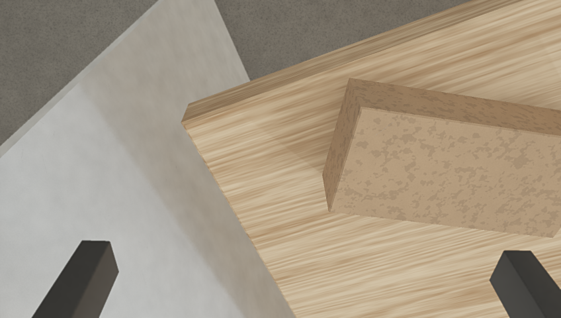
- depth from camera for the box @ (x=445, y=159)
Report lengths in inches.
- I'd estimate 8.3 in.
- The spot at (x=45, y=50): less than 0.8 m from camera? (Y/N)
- N
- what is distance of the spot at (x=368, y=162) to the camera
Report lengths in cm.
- The depth is 21.1 cm.
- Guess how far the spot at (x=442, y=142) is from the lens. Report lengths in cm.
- It's roughly 20.4 cm from the lens.
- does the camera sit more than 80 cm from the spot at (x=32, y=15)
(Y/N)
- Y
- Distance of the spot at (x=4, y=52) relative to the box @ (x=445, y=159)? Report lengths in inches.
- 53.2 in or so.
